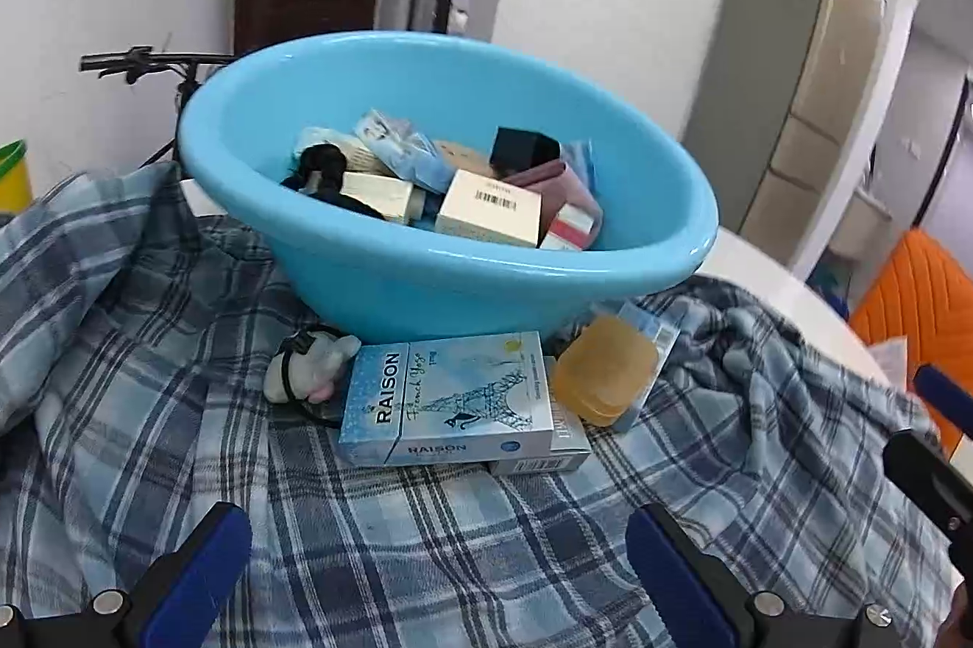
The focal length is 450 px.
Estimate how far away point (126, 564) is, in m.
0.137
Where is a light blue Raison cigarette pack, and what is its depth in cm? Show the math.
Pixel: (466, 398)
Endpoints: (345, 410), (547, 393)
Span in pixels = sqrt((547 - 345)^2 + (410 - 393)^2) = 203 px
Real span ≈ 8.7 cm
Depth = focal length * real span / span in pixels = 450 * 8.7 / 203 = 19.3 cm
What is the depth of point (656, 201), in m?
0.245
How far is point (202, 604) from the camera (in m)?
0.078
